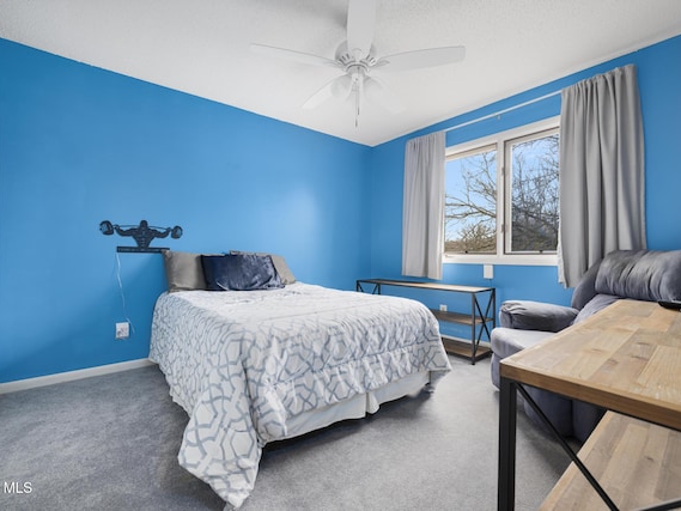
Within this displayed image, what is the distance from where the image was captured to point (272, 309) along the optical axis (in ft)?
6.45

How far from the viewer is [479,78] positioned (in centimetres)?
276

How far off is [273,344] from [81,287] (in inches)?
83.0

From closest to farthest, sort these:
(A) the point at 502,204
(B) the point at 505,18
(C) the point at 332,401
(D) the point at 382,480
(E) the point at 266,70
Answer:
1. (D) the point at 382,480
2. (C) the point at 332,401
3. (B) the point at 505,18
4. (E) the point at 266,70
5. (A) the point at 502,204

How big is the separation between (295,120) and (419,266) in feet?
7.32

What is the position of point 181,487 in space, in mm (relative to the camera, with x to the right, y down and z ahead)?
(-661, 969, 1379)

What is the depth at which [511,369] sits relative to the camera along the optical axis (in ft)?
1.76

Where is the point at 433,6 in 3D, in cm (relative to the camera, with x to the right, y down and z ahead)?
(57, -152, 196)

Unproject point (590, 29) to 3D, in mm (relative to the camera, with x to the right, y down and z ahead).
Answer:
(1687, -1523, 2122)

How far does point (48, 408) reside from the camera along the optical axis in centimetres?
211

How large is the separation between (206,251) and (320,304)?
1656 millimetres

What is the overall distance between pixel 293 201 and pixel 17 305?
8.22ft

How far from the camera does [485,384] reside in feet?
7.93

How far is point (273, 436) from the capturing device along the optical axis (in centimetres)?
144

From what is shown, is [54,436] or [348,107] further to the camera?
[348,107]

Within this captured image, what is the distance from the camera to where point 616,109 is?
2.34 meters

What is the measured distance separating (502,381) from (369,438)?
140 centimetres

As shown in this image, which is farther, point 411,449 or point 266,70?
point 266,70

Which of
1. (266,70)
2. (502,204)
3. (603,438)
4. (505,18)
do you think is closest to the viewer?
(603,438)

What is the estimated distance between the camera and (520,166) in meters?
3.14

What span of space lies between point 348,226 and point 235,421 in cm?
329

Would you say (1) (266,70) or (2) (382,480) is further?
(1) (266,70)

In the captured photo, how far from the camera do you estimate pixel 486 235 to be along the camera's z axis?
3413 millimetres
